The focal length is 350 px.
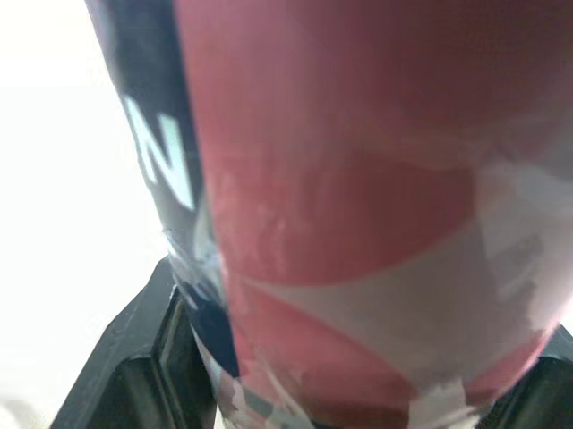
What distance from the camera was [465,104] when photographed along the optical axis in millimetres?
41

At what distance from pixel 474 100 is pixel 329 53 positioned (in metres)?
0.018

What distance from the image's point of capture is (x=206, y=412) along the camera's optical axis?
7.0cm

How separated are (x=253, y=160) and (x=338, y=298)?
2.5cm

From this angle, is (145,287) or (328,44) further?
(145,287)

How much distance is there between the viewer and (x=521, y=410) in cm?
6.3

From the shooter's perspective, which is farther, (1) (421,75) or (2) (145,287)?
(2) (145,287)

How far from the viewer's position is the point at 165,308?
6.3 cm

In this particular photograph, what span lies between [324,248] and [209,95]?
25 mm

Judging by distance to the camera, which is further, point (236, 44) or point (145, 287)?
point (145, 287)

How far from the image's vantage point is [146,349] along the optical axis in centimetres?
5.8

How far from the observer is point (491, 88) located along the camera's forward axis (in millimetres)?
40

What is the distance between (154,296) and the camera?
6.5 centimetres

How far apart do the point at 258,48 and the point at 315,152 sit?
0.044ft

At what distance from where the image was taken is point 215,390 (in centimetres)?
6.8

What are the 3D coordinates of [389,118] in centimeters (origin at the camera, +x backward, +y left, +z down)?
(-4.1, -1.2, -1.2)

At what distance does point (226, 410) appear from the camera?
6.9cm

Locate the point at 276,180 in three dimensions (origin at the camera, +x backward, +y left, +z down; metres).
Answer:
(-0.045, 0.002, -0.005)

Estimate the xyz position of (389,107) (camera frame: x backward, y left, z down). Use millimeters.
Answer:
(-41, -12, -13)
